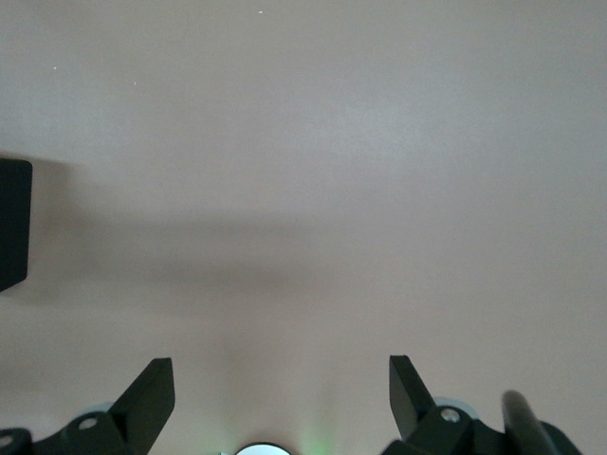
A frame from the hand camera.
What's the depth of the surface at (400, 201) in this frame?
1: 249.7cm
2: 126.4cm
3: 64.0cm
3
How much distance separates the camera from the surface at (428, 90)?
1: 60.9cm
2: 100.8cm
1
Where along the depth axis is the surface at (466, 435), counting from the camera?
1: 33.2cm
2: 61.5cm
3: 17.9cm
4: 9.7cm
4
